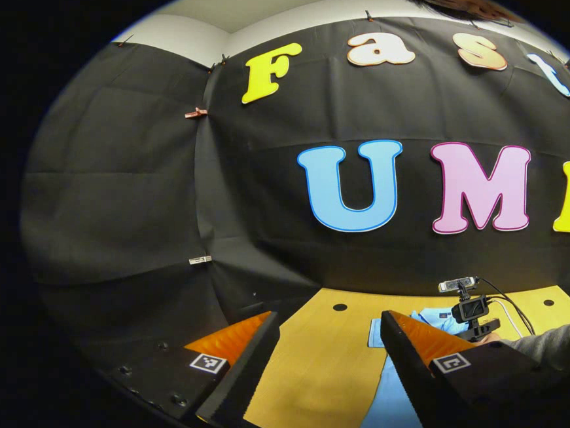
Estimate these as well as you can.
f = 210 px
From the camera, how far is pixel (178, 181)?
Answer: 78.1 cm
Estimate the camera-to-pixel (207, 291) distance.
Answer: 82.0 cm
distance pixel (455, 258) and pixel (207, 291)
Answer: 98.9 cm
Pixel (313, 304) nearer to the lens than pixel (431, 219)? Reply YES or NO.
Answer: NO
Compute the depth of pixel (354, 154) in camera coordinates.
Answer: 62.8 cm
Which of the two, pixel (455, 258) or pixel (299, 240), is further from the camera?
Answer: pixel (299, 240)
